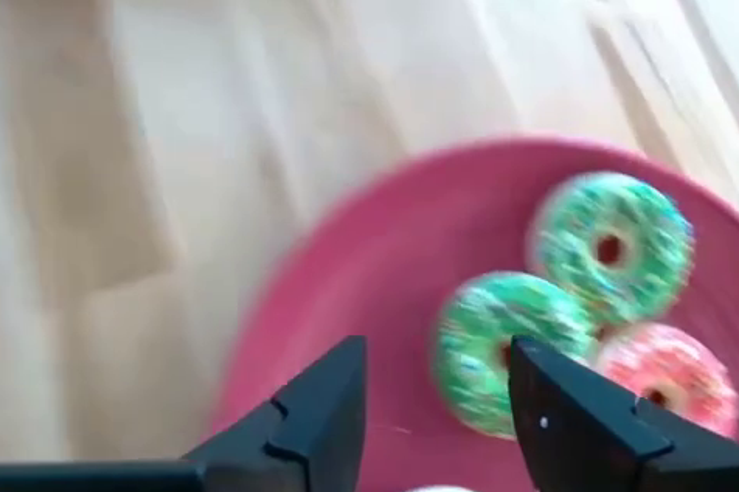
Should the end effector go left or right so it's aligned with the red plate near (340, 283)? left
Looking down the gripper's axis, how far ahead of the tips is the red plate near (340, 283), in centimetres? 5.7cm
